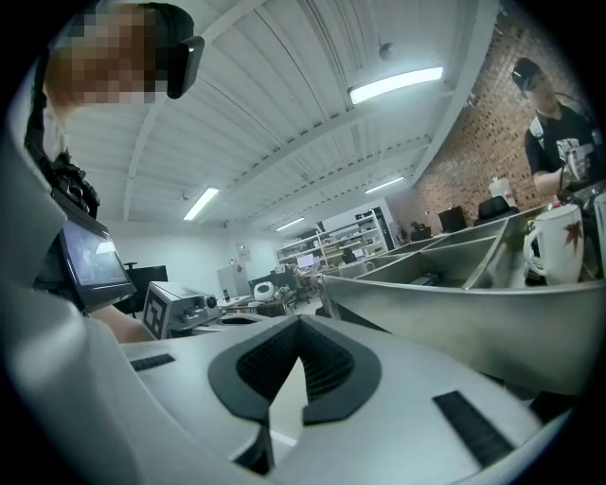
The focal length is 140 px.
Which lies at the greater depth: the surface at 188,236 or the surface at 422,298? That's the surface at 188,236.
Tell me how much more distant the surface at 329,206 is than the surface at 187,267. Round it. by 1.4 metres
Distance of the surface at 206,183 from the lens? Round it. It's 2.1 metres away.
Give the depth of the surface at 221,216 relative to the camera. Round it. The depth is 3.4 metres.
